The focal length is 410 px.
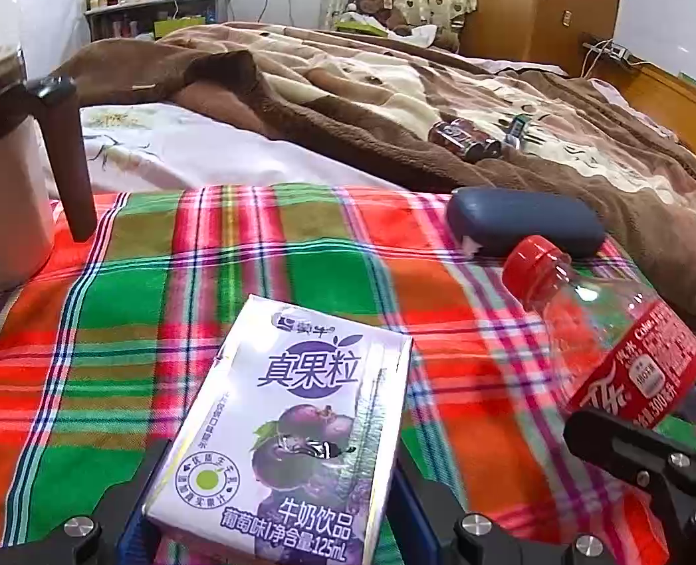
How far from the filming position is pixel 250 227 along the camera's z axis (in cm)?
23.3

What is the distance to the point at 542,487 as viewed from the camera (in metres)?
0.137

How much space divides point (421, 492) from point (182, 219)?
0.207m

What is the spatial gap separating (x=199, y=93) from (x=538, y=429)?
0.646 metres

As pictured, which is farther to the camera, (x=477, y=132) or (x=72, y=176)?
(x=477, y=132)

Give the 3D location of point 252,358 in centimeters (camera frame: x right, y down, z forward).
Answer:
(-2.4, 1.9, 10.2)

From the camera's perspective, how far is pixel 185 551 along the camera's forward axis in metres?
0.099

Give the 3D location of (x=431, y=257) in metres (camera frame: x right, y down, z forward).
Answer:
(0.049, -0.015, 0.239)

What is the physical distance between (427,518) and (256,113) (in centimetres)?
59.3

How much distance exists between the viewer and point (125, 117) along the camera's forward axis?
48.0 cm

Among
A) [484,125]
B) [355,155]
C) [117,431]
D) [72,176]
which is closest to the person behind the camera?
[117,431]

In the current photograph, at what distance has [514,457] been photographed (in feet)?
0.479

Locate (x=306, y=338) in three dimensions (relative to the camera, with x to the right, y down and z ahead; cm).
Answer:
(-1.1, 1.5, 10.9)

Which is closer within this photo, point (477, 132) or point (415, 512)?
point (415, 512)

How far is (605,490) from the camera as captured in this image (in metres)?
0.137

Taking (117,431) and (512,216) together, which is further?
(512,216)

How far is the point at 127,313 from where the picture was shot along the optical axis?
17.1 centimetres

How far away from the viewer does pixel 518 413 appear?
6.41 inches

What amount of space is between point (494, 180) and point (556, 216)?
27.8 cm

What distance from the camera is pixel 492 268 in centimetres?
24.3

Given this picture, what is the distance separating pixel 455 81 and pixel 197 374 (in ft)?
4.010

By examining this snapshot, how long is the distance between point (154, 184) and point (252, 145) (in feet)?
0.532

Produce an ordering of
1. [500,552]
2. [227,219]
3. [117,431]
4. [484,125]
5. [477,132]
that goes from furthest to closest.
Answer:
[484,125]
[477,132]
[227,219]
[117,431]
[500,552]
